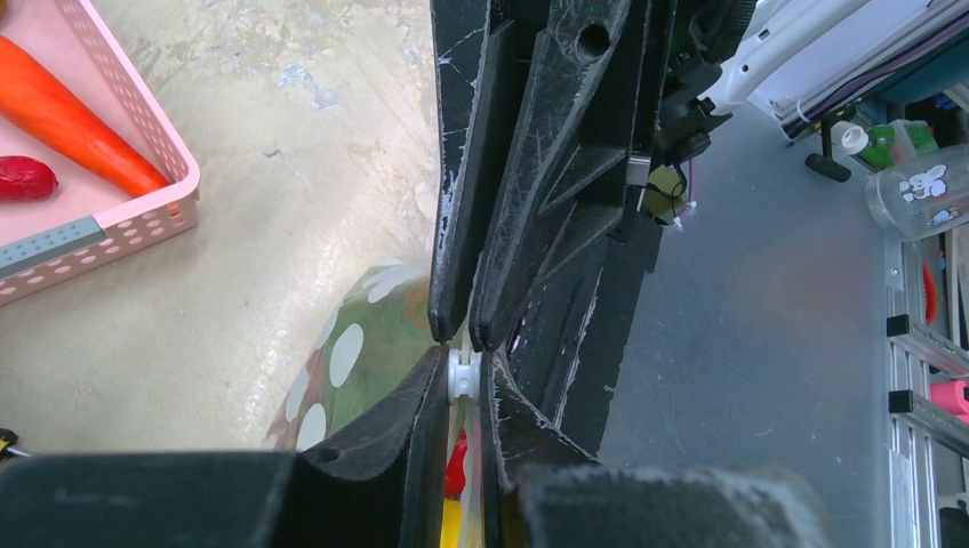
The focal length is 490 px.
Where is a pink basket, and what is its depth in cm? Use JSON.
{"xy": [75, 231], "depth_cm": 28.0}
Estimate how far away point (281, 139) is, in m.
0.437
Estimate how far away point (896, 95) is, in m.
0.841
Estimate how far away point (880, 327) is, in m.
0.673
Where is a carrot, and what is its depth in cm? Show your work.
Pixel: (41, 107)
Edges: (50, 148), (86, 108)
Apparent size = √((86 - 50)² + (148 - 108)²) = 54 px
Real size ≈ 3.7 cm
Distance from the camera = focal length · real size / apparent size = 490 · 3.7 / 54 = 33.6 cm
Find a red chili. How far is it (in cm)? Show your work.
Pixel: (29, 182)
Edges: (29, 158), (29, 200)
Apparent size = 200 - 158 = 42 px
Real size ≈ 2.8 cm
Distance from the camera = focal length · real size / apparent size = 490 · 2.8 / 42 = 32.7 cm
